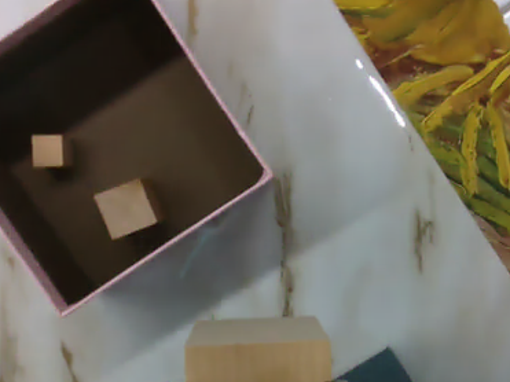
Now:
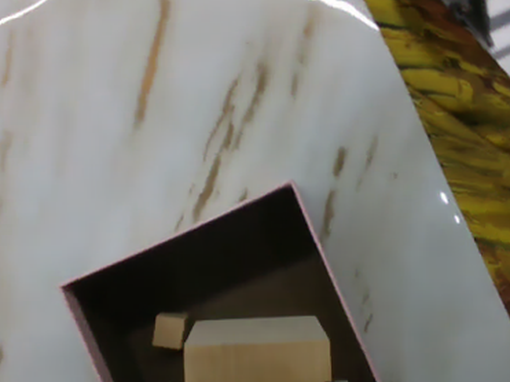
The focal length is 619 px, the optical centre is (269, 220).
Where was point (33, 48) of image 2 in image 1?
out of view
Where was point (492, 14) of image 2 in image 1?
out of view
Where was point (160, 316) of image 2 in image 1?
[35, 137]
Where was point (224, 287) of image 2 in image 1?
[101, 104]
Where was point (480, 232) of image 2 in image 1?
[346, 4]
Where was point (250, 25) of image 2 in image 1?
out of view
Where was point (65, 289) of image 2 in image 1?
out of view
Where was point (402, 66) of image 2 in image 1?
out of view
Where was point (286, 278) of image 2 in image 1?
[161, 83]
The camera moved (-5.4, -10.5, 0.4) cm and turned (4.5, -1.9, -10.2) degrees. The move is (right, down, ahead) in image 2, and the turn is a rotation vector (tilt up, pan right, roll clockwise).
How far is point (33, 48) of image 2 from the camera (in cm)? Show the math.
Same point in image 1: out of view, so can't triangulate
Depth ≈ 41.7 cm
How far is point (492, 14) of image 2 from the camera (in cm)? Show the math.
Same point in image 1: out of view, so can't triangulate
Depth ≈ 41.2 cm
